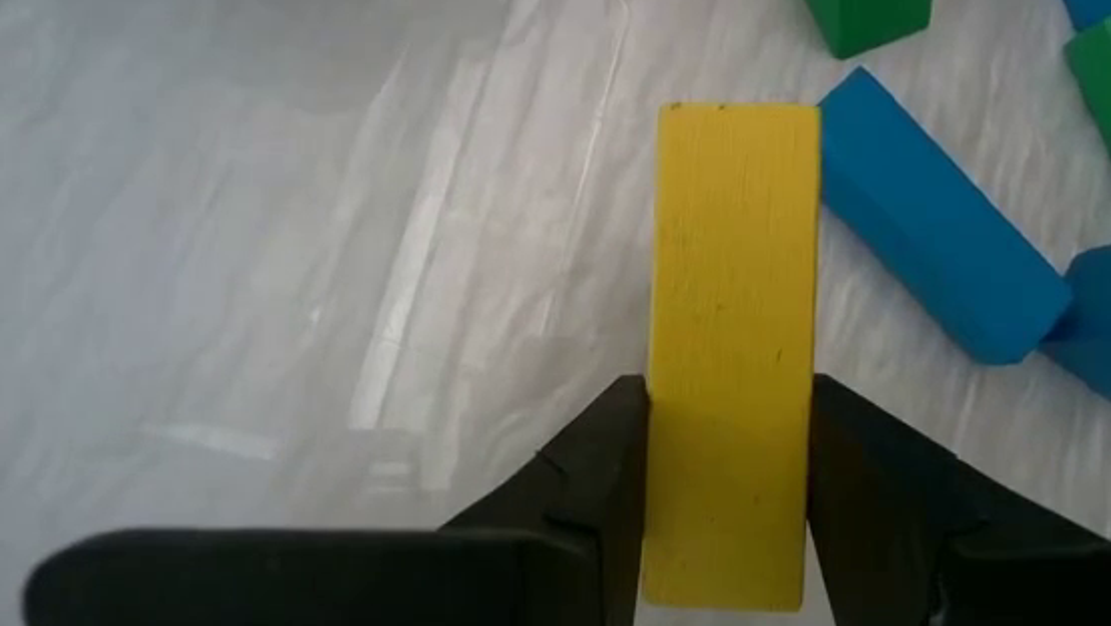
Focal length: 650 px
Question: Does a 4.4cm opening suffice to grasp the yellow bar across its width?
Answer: Yes

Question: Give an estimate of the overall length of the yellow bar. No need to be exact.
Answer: Around 7cm, longest side.

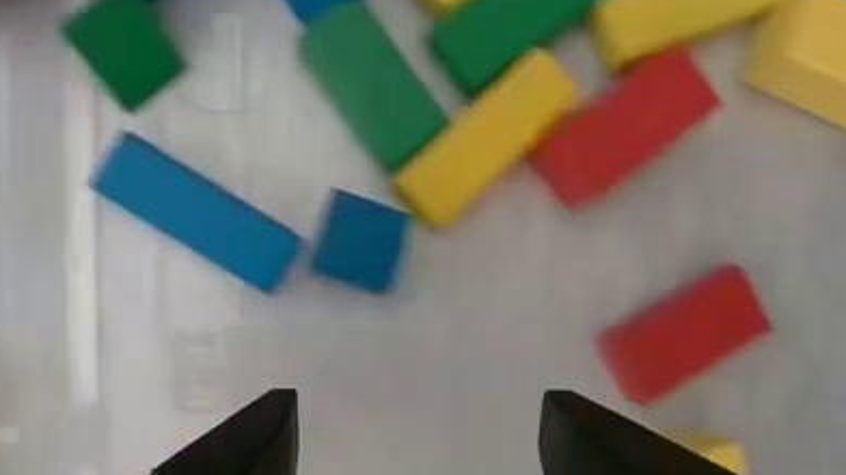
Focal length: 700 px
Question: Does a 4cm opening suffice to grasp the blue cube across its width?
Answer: Yes

